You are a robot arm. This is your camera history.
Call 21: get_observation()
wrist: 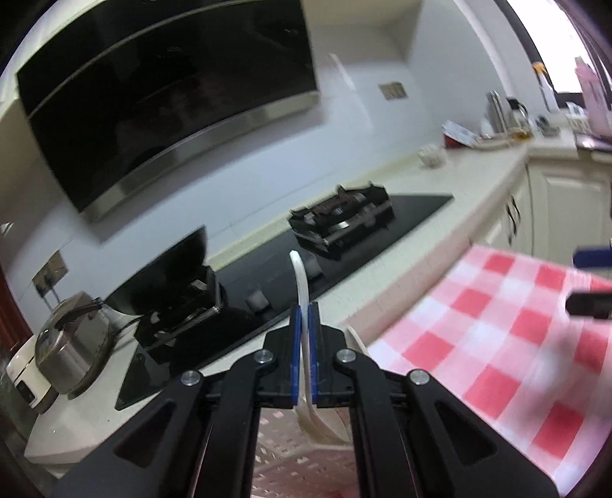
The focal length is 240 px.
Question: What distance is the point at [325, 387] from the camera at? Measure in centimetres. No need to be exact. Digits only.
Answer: 7

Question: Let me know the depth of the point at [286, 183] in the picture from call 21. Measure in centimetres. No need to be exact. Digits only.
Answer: 83

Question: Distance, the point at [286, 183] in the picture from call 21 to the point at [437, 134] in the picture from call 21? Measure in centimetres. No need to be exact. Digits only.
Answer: 96

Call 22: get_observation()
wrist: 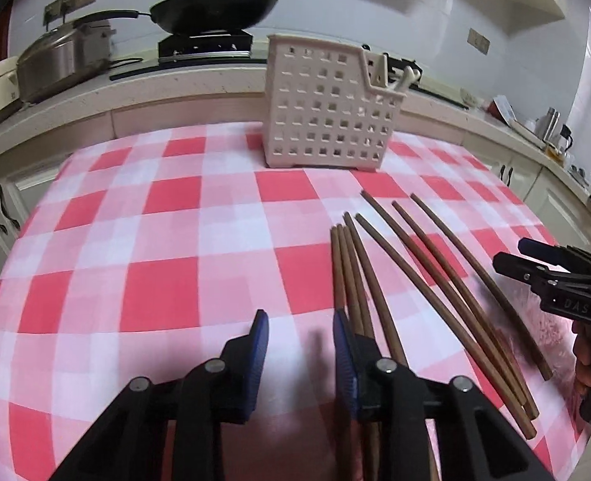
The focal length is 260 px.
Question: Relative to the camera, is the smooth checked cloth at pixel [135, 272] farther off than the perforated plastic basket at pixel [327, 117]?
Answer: no

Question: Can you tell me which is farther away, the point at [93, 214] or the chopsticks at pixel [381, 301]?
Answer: point at [93, 214]

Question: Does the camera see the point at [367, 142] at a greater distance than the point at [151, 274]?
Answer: yes

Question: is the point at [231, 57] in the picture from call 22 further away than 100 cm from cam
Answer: no

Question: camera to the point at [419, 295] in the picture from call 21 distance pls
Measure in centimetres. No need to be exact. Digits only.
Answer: 35

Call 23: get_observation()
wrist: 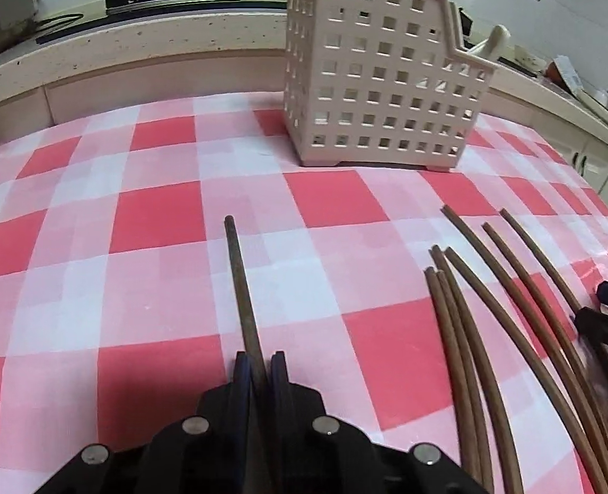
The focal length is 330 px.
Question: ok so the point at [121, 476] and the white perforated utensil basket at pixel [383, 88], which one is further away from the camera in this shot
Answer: white perforated utensil basket at pixel [383, 88]

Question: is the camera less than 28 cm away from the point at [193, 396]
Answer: yes

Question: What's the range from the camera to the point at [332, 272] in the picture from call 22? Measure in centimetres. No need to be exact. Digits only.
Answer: 18

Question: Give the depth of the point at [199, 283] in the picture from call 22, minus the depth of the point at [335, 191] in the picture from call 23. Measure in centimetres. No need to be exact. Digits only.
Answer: -5

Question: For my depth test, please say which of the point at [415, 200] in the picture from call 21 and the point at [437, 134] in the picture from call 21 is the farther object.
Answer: point at [437, 134] in the picture from call 21

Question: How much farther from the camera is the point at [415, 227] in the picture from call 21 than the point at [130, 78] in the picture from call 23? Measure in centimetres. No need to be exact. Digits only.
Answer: 13

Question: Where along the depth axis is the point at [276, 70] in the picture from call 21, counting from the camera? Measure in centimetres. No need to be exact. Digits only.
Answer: 58

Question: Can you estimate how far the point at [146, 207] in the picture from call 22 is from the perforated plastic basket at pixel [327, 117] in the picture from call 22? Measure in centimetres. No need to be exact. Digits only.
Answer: 20

